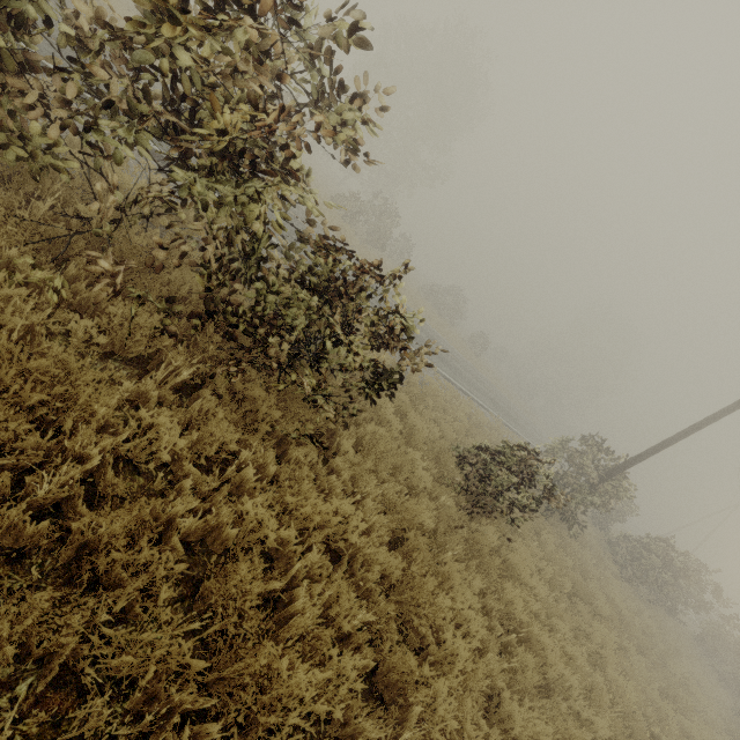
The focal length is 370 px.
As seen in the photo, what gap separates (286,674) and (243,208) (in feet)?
11.4

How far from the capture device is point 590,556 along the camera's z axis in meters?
13.5

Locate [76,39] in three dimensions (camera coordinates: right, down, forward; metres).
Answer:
(-2.68, -3.02, 3.38)

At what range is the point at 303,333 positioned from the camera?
4695 mm

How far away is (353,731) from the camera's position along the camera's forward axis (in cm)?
292

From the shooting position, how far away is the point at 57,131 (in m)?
3.18

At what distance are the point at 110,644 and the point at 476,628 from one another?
13.5ft

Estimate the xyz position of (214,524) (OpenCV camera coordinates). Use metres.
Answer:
(-1.30, 1.29, 3.09)

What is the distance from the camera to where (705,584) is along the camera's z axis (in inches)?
800

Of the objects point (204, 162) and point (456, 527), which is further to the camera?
point (456, 527)

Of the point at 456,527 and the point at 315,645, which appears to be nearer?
the point at 315,645

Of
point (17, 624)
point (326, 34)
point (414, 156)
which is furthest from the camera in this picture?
point (414, 156)

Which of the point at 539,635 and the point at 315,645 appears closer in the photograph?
the point at 315,645

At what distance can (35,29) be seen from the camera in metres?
3.20

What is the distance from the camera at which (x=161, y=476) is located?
3.29 m

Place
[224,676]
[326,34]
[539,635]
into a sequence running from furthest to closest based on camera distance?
[539,635] → [326,34] → [224,676]

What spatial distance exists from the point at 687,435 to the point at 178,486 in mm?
15068

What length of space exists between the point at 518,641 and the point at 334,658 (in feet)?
14.5

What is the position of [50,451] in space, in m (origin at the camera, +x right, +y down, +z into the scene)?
(-2.25, 0.57, 2.61)

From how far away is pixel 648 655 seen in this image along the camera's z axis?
11.2 meters

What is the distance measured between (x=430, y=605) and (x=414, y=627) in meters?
0.34

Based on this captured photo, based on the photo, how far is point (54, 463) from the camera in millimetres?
2475

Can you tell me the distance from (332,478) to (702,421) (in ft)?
43.9
